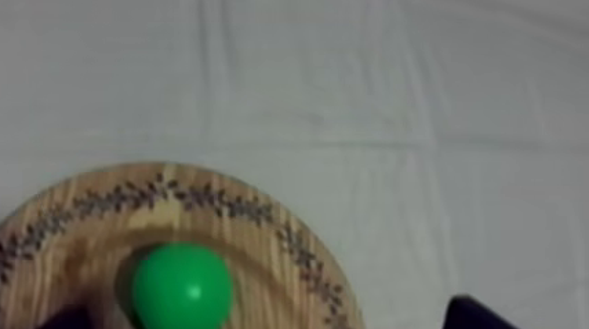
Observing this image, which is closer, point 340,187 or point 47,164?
point 47,164

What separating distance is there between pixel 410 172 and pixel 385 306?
13.7 centimetres

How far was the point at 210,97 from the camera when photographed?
1.508 ft

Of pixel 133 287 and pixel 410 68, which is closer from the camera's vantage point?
pixel 133 287

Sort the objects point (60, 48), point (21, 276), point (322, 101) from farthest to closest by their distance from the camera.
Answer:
point (322, 101)
point (60, 48)
point (21, 276)

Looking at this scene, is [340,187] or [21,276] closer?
[21,276]

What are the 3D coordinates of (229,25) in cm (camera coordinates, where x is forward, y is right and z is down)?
(49.3, -6.1, -13.2)

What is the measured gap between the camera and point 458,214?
53.2 cm

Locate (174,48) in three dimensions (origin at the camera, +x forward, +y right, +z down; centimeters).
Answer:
(46.1, -10.6, -10.4)

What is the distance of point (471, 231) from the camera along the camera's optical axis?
531 millimetres

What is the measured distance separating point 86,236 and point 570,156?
599 millimetres

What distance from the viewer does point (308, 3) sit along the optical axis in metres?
0.545

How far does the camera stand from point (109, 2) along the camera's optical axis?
1.470ft

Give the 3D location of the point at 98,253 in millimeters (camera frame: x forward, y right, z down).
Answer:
(373, -145, 67)

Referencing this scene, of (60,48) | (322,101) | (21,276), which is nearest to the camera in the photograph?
(21,276)

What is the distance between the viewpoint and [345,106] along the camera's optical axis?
516mm

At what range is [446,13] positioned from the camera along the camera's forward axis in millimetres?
631

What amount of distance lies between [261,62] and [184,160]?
0.418 ft

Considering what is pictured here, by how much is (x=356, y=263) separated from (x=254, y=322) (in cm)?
11.2

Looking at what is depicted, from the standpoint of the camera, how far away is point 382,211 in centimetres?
49.2

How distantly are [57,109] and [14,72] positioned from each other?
0.166 feet

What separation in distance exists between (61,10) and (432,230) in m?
0.404

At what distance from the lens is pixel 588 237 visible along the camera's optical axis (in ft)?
2.027
